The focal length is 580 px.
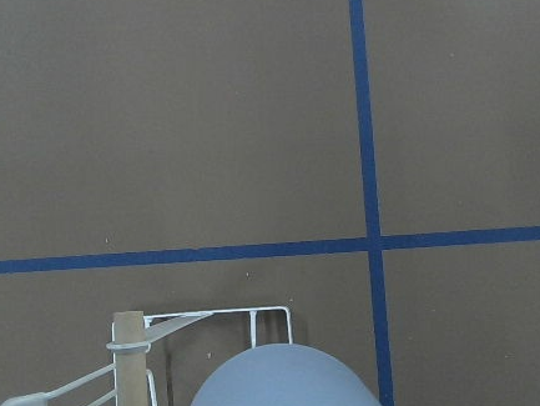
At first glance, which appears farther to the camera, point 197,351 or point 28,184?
point 28,184

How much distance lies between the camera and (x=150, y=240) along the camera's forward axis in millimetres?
441

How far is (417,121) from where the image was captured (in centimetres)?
43.1

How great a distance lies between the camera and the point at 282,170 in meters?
0.437

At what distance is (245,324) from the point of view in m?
0.425

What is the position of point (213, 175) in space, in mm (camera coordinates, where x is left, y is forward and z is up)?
(43, 442, 21)

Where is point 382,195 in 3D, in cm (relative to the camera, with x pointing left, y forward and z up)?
(-8.3, 42.7, 0.5)

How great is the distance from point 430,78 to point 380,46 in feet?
0.144

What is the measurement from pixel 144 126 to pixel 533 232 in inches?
11.78

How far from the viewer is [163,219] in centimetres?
44.2

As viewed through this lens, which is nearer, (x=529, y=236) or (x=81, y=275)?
(x=529, y=236)

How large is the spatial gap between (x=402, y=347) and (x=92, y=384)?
23.2 cm

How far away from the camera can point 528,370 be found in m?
0.403

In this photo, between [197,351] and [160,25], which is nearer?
[197,351]

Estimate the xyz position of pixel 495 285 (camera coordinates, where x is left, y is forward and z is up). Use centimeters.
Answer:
(-16.1, 41.2, -5.9)

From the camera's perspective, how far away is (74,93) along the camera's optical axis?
1.513 feet

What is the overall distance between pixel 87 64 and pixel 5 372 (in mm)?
249

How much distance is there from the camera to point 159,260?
439 millimetres

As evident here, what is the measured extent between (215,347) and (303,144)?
0.166 m

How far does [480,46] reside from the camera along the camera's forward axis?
1.420ft

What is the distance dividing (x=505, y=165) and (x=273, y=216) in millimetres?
172
